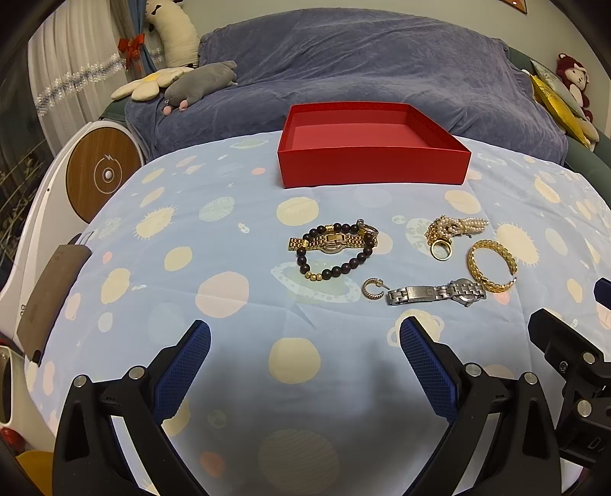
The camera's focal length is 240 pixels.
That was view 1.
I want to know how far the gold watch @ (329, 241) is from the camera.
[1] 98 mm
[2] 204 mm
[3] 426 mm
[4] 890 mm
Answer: 2
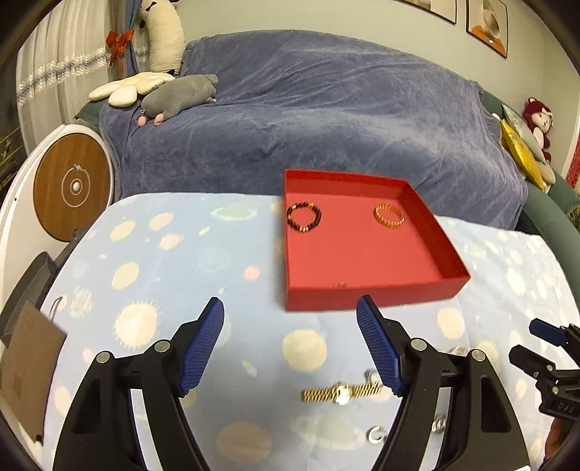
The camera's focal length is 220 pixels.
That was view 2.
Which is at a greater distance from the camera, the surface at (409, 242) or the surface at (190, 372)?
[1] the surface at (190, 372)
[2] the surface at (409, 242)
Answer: 2
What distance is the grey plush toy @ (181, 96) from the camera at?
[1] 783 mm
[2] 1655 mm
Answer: 1
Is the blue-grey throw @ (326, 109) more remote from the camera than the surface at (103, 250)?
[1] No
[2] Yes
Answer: 2
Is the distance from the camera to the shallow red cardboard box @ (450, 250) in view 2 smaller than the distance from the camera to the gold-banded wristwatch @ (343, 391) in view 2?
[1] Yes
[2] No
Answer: 2
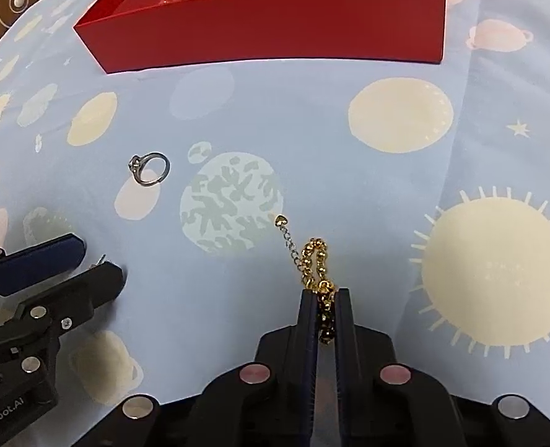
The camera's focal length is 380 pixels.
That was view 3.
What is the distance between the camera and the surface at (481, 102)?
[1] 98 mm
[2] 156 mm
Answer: 2
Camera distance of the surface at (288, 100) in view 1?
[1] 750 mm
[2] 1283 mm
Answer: 1
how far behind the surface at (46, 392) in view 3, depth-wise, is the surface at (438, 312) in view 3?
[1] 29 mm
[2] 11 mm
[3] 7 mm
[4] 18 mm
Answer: 1
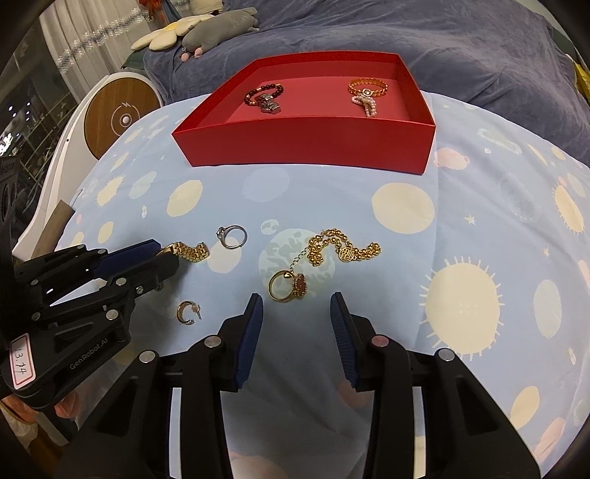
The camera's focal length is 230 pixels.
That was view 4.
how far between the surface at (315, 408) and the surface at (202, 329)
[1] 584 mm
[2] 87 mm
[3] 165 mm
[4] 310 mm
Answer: 2
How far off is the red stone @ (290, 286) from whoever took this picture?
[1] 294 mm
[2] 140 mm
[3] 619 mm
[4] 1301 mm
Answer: 2
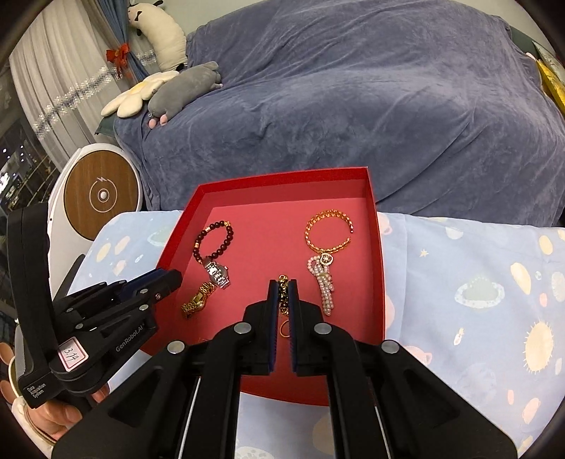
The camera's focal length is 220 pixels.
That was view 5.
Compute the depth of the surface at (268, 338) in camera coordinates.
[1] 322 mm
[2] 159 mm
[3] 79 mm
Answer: 3
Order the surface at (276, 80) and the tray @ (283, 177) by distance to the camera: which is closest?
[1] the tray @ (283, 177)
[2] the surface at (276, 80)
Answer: 1
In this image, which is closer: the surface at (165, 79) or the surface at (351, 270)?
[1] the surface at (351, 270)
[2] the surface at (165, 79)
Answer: 1
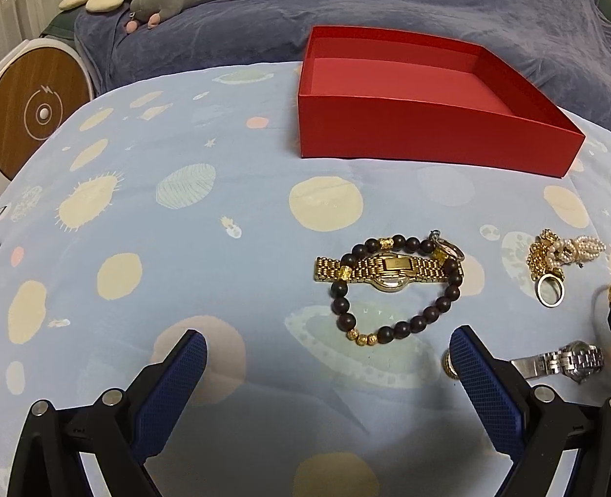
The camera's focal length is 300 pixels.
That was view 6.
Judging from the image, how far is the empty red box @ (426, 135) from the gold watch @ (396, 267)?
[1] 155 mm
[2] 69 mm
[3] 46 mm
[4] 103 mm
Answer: 4
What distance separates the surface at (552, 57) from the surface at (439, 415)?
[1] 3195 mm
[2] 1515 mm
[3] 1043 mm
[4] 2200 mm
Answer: 3
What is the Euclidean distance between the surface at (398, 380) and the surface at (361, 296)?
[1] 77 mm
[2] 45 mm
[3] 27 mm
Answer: 2
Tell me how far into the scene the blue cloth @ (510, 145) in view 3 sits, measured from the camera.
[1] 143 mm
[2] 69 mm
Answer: 1
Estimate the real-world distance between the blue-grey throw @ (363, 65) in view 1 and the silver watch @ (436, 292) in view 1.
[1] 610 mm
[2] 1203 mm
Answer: 2
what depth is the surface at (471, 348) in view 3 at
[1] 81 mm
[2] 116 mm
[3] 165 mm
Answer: 2
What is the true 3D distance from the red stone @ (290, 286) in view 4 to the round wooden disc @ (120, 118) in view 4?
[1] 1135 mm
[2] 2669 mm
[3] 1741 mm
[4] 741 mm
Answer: 1
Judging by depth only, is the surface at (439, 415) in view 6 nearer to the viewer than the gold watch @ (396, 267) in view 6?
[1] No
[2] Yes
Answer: 2
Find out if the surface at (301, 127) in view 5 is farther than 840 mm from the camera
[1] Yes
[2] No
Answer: 2
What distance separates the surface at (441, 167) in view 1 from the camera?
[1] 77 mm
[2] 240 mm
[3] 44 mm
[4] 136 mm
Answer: 2
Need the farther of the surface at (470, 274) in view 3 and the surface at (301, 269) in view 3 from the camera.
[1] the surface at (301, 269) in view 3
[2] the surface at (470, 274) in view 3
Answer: 1
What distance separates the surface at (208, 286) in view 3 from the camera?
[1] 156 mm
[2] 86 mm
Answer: 1
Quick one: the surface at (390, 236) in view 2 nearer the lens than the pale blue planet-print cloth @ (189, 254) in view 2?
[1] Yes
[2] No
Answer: 2
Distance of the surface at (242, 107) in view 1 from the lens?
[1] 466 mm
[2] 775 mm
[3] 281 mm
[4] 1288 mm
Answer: 2
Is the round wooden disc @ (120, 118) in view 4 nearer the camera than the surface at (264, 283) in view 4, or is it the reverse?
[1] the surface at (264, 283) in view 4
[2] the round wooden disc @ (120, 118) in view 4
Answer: 1
